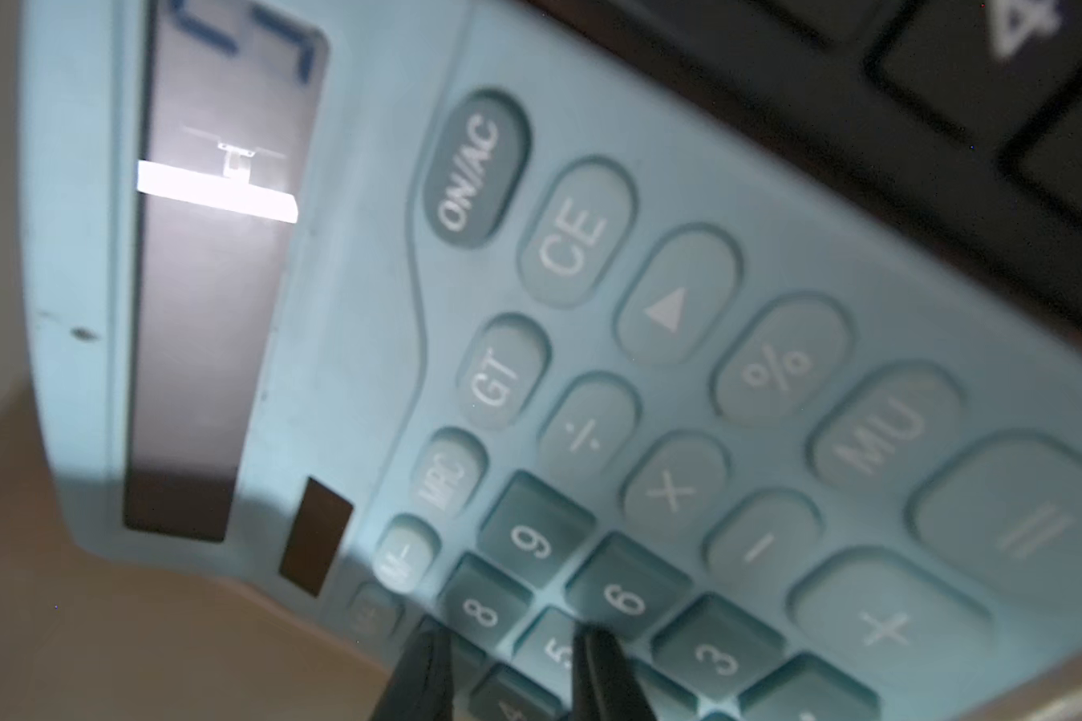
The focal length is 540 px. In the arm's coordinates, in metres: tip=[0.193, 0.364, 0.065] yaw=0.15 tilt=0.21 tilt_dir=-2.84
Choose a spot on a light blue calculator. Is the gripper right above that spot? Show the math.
Light blue calculator: at (613, 378)
Going straight down, the gripper lands at: (528, 653)
Error right in the picture: about 0.010 m
Error up in the picture: about 0.055 m
Picture right, in the arm's axes = (cos(yaw), sin(yaw)) = (cos(0.15), sin(0.15)) = (0.989, 0.149)
Picture up, in the arm's axes = (-sin(yaw), cos(yaw)) = (-0.149, 0.989)
Move = error right * picture right + error up * picture up = 0.010 * (0.989, 0.149) + 0.055 * (-0.149, 0.989) = (0.002, 0.056) m
Target = tip + move = (0.193, 0.364) + (0.002, 0.056) = (0.195, 0.420) m
Length of the move = sqrt(0.002^2 + 0.056^2) = 0.056 m
Lined up (within 0.02 m)? 0.056 >= 0.02, so no
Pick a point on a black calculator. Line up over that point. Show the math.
Black calculator: at (1028, 42)
Going straight down, the gripper lands at: (528, 653)
Error right in the picture: about 0.045 m
Error up in the picture: about 0.090 m
Picture right, in the arm's axes = (cos(yaw), sin(yaw)) = (cos(0.15), sin(0.15)) = (0.989, 0.149)
Picture up, in the arm's axes = (-sin(yaw), cos(yaw)) = (-0.149, 0.989)
Move = error right * picture right + error up * picture up = 0.045 * (0.989, 0.149) + 0.090 * (-0.149, 0.989) = (0.031, 0.096) m
Target = tip + move = (0.193, 0.364) + (0.031, 0.096) = (0.224, 0.460) m
Length of the move = sqrt(0.031^2 + 0.096^2) = 0.101 m
Lined up already (within 0.02 m)? 0.101 >= 0.02, so no
